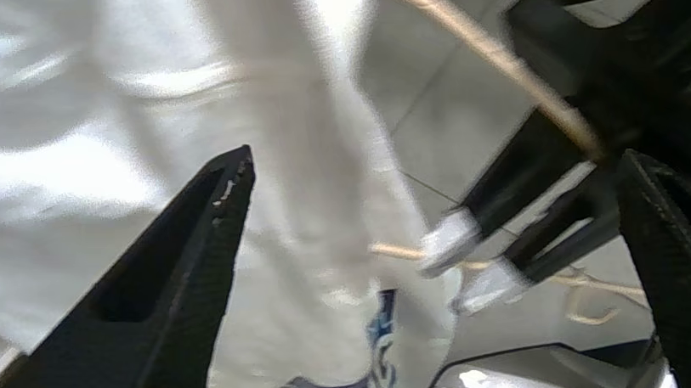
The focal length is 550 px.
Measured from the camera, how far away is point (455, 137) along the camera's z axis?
1.096m

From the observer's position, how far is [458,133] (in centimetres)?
110.0

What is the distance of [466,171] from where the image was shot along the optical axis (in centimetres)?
106.4

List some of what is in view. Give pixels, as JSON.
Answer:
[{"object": "T-shirt", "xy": [56, 43]}]

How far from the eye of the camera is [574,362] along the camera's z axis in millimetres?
663

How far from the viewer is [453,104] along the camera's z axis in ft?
3.701

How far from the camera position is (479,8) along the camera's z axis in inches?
48.27

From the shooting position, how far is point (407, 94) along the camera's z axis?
3.764 feet
